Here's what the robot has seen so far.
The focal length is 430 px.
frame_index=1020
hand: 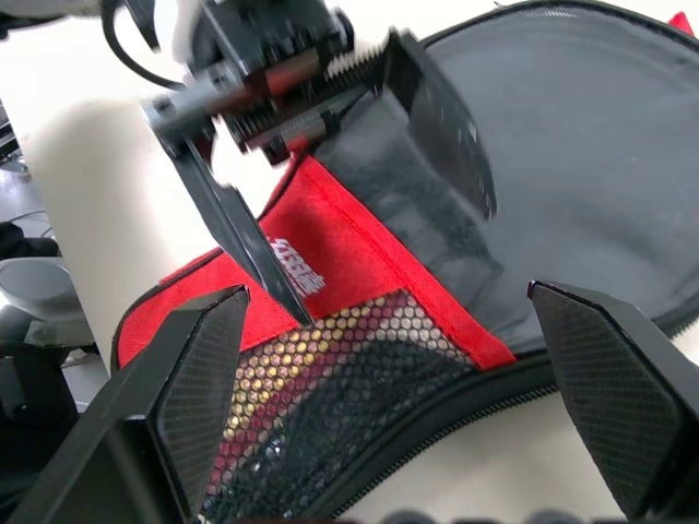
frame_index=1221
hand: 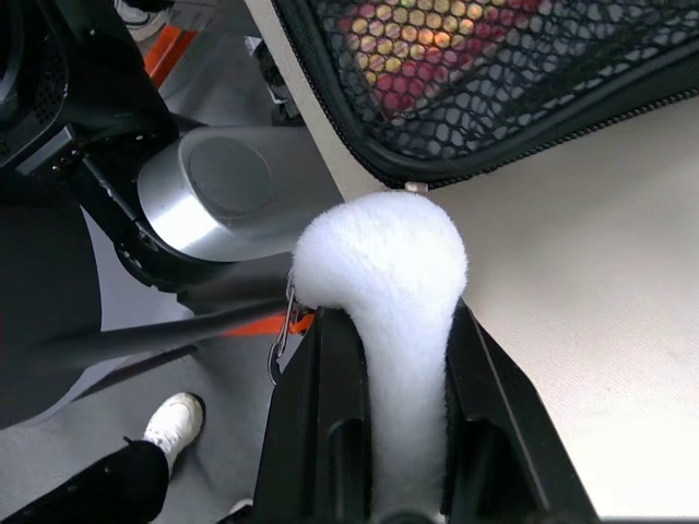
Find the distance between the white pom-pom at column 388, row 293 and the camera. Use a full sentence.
Measured from the camera, the white pom-pom at column 388, row 293 is 6.8 centimetres away.
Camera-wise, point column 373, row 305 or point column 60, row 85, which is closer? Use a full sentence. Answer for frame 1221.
Between point column 373, row 305 and point column 60, row 85, the one closer to the camera is point column 373, row 305.
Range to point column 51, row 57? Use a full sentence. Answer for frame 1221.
Point column 51, row 57 appears at a camera distance of 22.9 centimetres.
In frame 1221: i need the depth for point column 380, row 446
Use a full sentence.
The distance from the camera to point column 380, row 446 is 6.6 centimetres.
